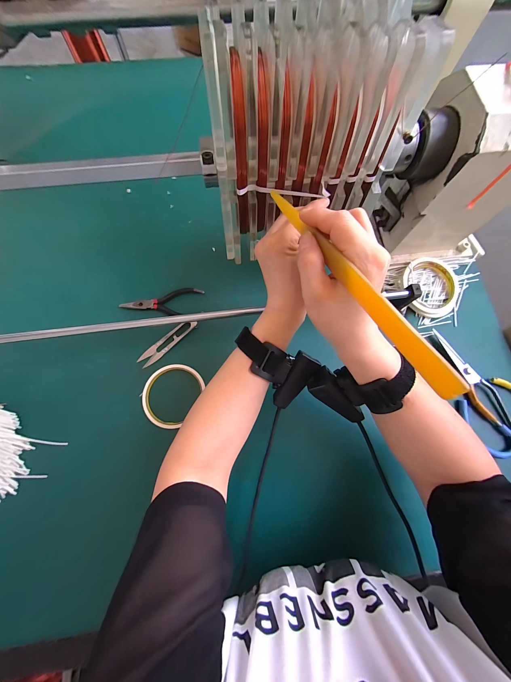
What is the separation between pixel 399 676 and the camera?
17.0 cm

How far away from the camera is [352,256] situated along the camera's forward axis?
17.0cm

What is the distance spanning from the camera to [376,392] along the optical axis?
22.3 cm

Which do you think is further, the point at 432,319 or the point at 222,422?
the point at 432,319

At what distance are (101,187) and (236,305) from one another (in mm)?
339

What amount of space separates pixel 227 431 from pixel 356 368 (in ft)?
0.459

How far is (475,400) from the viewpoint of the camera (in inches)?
14.32

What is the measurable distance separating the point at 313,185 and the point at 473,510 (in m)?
0.330

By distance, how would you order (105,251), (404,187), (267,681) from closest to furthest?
(267,681) < (404,187) < (105,251)

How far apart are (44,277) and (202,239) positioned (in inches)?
10.90

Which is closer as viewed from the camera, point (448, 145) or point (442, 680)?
point (442, 680)

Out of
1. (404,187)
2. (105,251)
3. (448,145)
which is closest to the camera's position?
(448,145)

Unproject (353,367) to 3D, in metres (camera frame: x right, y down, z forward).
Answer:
(0.089, 0.024, 0.223)

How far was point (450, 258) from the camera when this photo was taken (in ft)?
1.351

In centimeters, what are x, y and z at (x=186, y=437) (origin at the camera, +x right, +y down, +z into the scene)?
(-7.0, 9.8, 25.1)

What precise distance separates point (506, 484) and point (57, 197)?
0.733 meters

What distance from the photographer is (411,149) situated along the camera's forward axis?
257mm

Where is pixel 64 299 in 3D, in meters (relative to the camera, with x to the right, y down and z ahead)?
(-0.328, -0.072, 0.423)

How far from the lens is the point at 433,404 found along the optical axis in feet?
0.758

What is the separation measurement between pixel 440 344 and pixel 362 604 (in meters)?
0.339

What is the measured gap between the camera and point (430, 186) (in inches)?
11.43

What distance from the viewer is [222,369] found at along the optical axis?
0.271 m

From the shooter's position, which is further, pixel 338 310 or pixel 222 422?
pixel 222 422
